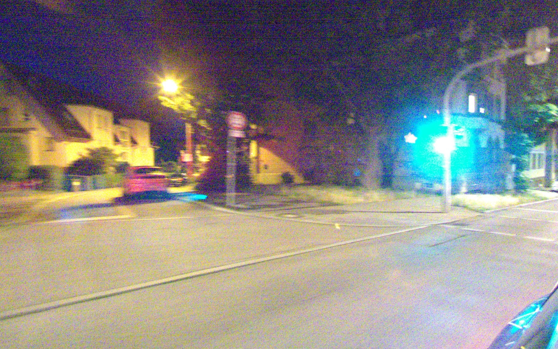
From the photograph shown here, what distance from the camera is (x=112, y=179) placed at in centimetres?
2993

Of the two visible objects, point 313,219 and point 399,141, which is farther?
point 399,141

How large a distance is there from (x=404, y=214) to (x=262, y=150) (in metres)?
18.2

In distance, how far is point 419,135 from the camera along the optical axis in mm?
21066

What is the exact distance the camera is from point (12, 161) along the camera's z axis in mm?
16260

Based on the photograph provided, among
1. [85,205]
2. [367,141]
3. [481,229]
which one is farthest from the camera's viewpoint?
[367,141]

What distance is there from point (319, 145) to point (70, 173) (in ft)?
74.4

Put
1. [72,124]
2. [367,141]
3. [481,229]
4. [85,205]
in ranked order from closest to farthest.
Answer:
1. [481,229]
2. [85,205]
3. [367,141]
4. [72,124]

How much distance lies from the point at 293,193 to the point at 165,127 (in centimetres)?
6381

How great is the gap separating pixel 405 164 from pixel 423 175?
1.48 meters

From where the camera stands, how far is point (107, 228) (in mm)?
6933

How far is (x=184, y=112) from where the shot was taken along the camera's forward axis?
2095 centimetres

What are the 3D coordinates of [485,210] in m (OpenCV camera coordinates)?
(7.96, 1.35, 11.84)

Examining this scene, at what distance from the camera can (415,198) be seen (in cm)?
1504

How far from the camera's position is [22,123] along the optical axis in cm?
2835

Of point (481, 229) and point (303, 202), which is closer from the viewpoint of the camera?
point (481, 229)

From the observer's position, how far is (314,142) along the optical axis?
1077 inches

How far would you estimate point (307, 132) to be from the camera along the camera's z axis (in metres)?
27.4

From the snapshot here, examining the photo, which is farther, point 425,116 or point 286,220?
point 425,116

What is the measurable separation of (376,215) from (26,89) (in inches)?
1305

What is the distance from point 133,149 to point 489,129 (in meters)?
41.9

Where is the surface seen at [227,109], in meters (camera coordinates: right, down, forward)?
(-3.60, -4.38, 21.04)

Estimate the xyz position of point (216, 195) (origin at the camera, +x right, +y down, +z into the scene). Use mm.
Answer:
(-2805, 927, 13671)
